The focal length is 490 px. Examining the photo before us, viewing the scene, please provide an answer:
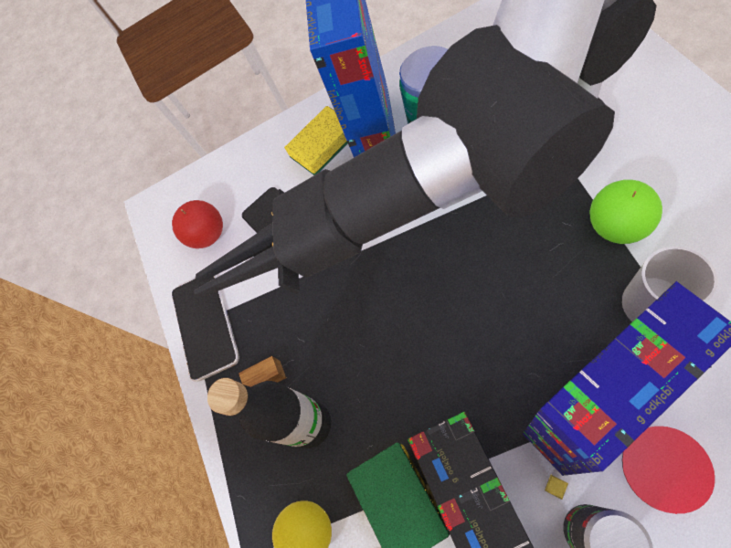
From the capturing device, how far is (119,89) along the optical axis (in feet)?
8.031

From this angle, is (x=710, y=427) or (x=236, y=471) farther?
(x=236, y=471)

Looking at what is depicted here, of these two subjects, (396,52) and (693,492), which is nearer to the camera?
(693,492)

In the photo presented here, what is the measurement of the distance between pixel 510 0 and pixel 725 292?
1.503 feet

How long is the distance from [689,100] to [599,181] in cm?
18.0

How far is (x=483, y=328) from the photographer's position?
2.081 feet

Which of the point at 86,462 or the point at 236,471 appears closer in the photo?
the point at 236,471

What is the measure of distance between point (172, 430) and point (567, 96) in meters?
1.137

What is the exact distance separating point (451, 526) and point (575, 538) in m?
0.116

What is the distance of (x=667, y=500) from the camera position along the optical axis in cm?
51.8

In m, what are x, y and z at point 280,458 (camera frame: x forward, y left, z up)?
(0.628, 0.109, -0.235)

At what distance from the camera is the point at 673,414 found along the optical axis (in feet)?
1.806

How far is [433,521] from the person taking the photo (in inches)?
20.92

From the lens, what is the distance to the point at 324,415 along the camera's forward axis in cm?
61.1

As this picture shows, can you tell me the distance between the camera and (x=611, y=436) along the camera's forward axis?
0.363 meters

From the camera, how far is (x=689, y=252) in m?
0.530

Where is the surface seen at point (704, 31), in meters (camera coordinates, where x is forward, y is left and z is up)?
(1.829, -1.258, 0.901)
